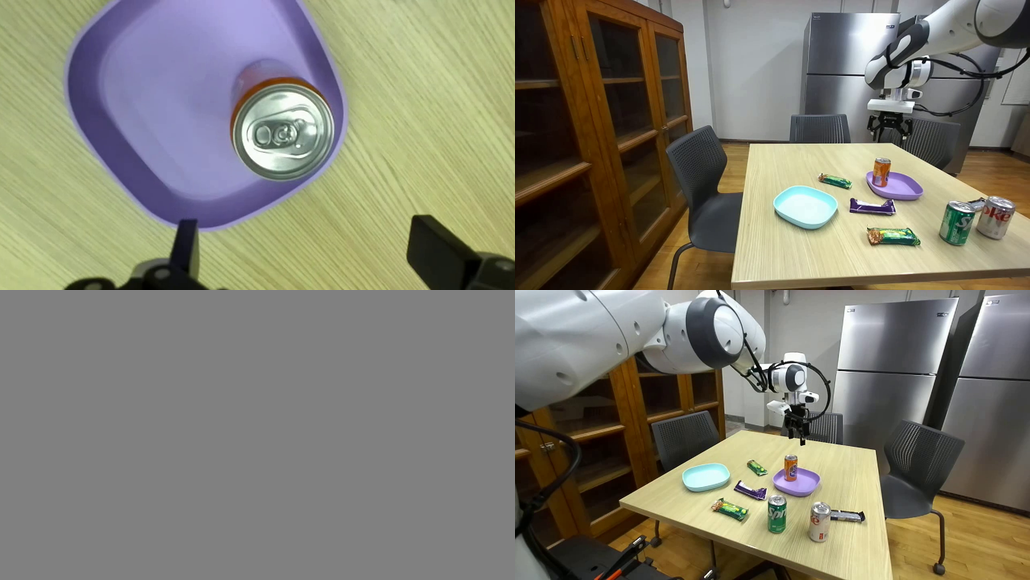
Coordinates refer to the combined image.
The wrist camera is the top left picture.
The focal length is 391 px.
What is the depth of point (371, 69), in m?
0.298
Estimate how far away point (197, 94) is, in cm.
30.6
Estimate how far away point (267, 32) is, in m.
0.286
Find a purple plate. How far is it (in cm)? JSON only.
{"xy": [163, 107], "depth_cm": 31.1}
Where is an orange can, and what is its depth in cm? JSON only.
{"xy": [284, 131], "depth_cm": 20.9}
